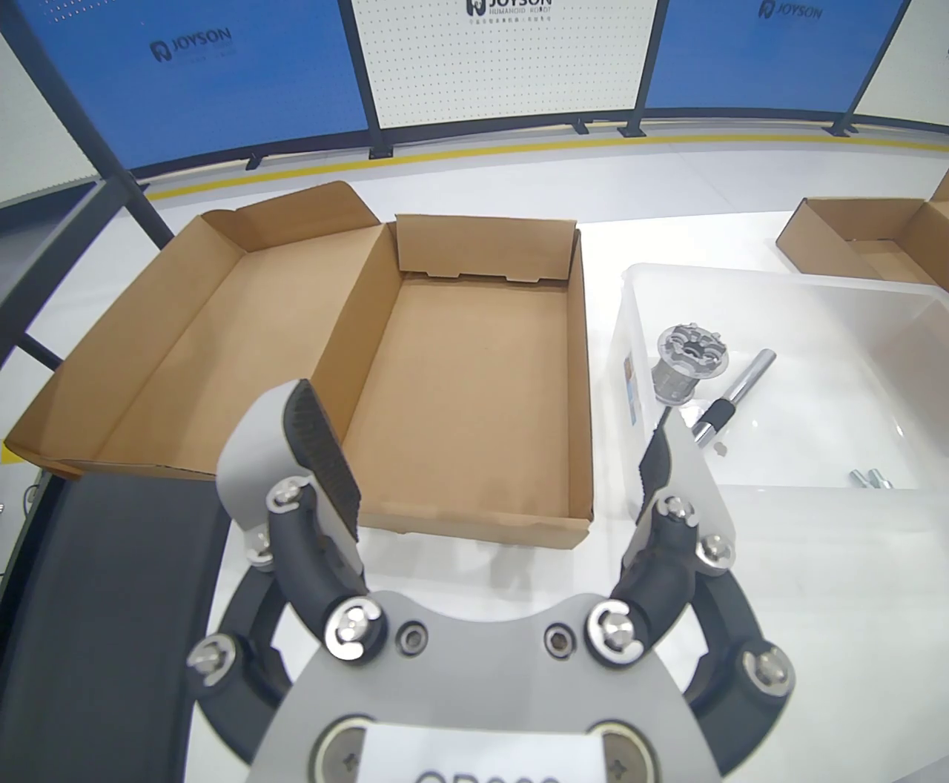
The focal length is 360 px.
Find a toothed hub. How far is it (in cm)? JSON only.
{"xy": [689, 359], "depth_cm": 29.1}
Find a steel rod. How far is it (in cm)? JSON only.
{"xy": [738, 392], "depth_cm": 31.9}
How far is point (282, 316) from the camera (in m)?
0.346
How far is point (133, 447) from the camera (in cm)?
29.8
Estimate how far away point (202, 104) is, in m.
1.342
